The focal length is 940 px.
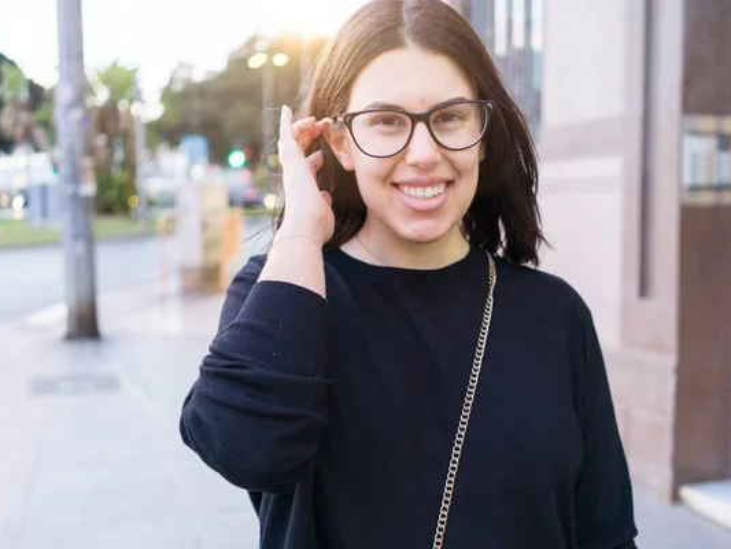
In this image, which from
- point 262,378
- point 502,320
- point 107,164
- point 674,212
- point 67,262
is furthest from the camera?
point 107,164

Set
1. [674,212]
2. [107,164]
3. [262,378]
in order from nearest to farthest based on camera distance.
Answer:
[262,378]
[674,212]
[107,164]

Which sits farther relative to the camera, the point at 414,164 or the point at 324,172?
the point at 324,172

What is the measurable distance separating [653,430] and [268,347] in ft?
12.2

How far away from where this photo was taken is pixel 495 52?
6614mm

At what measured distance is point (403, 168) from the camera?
4.88 ft

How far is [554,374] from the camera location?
1.55 m

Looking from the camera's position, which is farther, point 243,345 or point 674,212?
point 674,212

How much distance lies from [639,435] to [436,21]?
3.73 m

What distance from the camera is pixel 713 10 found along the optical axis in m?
4.42

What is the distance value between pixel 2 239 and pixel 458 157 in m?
31.5

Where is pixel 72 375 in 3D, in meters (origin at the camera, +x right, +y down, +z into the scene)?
(-2.65, 0.91, 8.48)

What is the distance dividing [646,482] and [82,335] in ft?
24.5

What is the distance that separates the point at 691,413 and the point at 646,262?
2.56 feet

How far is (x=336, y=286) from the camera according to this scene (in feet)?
5.08

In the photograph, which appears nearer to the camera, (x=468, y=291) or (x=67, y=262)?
(x=468, y=291)

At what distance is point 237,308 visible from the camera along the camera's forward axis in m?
1.51

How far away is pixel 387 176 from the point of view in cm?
150

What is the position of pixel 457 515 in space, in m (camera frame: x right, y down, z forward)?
(0.14, 0.37, 1.43)

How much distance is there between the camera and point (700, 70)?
4438mm

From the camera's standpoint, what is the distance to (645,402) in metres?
4.73

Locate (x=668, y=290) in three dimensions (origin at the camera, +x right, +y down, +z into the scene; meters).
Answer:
(1.48, 0.08, 4.54)

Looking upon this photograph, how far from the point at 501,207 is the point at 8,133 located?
14393 millimetres
